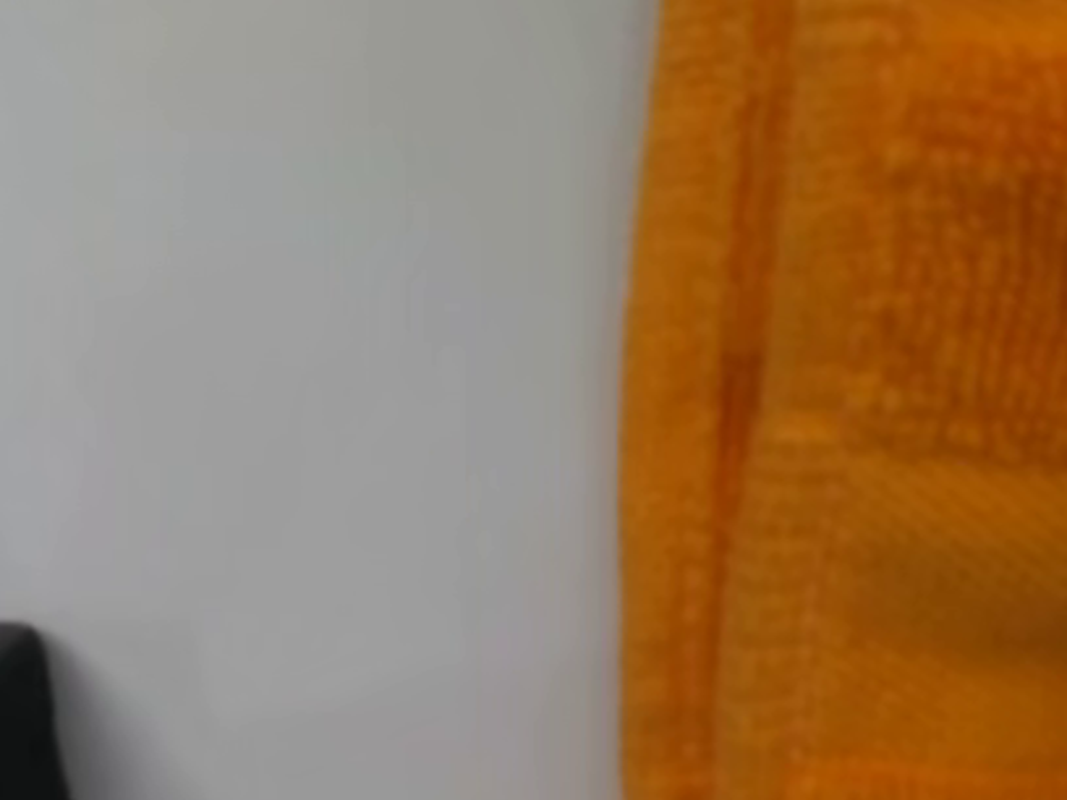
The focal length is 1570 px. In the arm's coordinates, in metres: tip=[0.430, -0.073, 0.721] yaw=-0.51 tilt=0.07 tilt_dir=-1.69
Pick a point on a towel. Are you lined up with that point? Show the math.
Towel: pixel (1044, 307)
Spot straight below the gripper: (672, 670)
Gap right in the picture: about 0.024 m
Gap up in the picture: about 0.034 m
Picture right, in the arm's axes = (cos(yaw), sin(yaw)) = (cos(-0.51), sin(-0.51)) = (0.873, -0.488)
Picture up, in the arm's axes = (-sin(yaw), cos(yaw)) = (0.488, 0.873)
Move = gap right * picture right + gap up * picture up = 0.024 * (0.873, -0.488) + 0.034 * (0.488, 0.873) = (0.038, 0.018) m
Goal = tip + move = (0.430, -0.073) + (0.038, 0.018) = (0.468, -0.055) m
Distance to move = sqrt(0.038^2 + 0.018^2) = 0.042 m
Lined up (within 0.02 m)? 0.042 >= 0.02, so no
